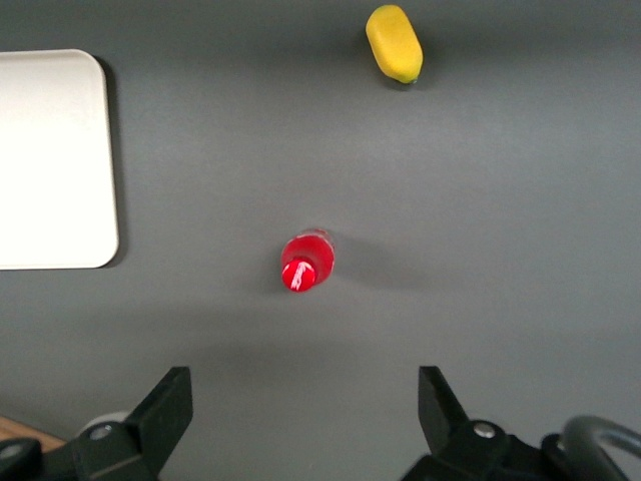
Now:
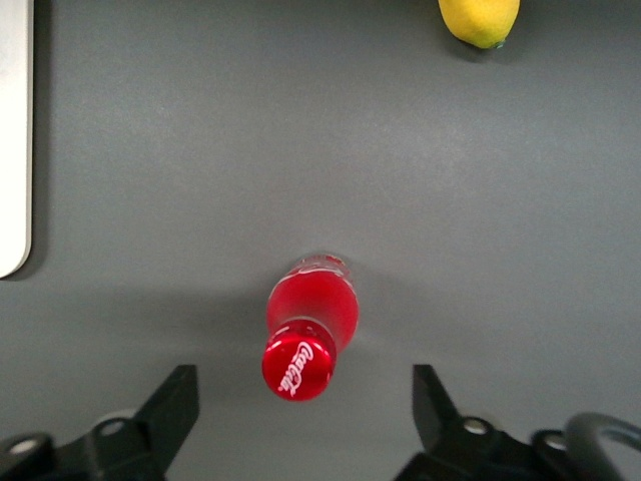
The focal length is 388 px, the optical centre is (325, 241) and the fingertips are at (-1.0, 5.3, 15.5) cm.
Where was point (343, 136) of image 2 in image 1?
[319, 149]
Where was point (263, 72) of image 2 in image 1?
[261, 110]
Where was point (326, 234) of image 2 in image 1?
[313, 216]
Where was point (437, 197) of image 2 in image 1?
[386, 184]
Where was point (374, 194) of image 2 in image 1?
[344, 186]
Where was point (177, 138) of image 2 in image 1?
[208, 161]
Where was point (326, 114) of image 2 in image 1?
[306, 135]
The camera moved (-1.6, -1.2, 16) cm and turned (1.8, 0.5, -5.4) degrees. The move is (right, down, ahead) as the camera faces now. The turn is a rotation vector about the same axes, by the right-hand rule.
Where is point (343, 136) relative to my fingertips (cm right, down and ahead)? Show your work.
In image 1: (319, 149)
Lens distortion: small
Corrected for the turn = (319, 149) rotated by (-1.8, -0.5, 5.4) degrees = (324, 161)
Shift in y = 161 - 136 = 25 px
Pixels from centre = 161 - 241 = -80 px
Depth = (focal length * move down - pixels from centre * move ahead) / shift = (388 * (-1.2) - (-80) * 16) / 25 = (-465.6 - (-1280)) / 25 = 814.4 / 25 = 32.6 cm
Right of the camera = (x - centre x) * depth / focal length = (343 - 325) * 32.6 / 388 = 1.5 cm
Down from the camera = (y - centre y) * depth / focal length = (136 - 241) * 32.6 / 388 = -8.8 cm
From the fingertips = (right, down, depth) - fingertips = (1.5, -8.8, 32.6) - (-1.0, 5.3, 15.5) = (2.5, -14.1, 17.1) cm
Would the fingertips close on that exact spot? no
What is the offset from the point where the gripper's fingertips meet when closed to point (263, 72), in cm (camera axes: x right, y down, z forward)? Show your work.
In image 1: (261, 110)
Lens distortion: small
Corrected for the turn = (261, 110) rotated by (-1.8, -0.5, 5.4) degrees = (270, 118)
Shift in y = 118 - 72 = 46 px
Pixels from centre = 118 - 241 = -123 px
Depth = (focal length * move down - pixels from centre * move ahead) / shift = (388 * (-1.2) - (-123) * 16) / 46 = (-465.6 - (-1968)) / 46 = 1502.4 / 46 = 32.7 cm
Right of the camera = (x - centre x) * depth / focal length = (263 - 325) * 32.7 / 388 = -5.2 cm
Down from the camera = (y - centre y) * depth / focal length = (72 - 241) * 32.7 / 388 = -14.2 cm
From the fingertips = (right, down, depth) - fingertips = (-5.2, -14.2, 32.7) - (-1.0, 5.3, 15.5) = (-4.2, -19.5, 17.2) cm
Would the fingertips close on that exact spot? no
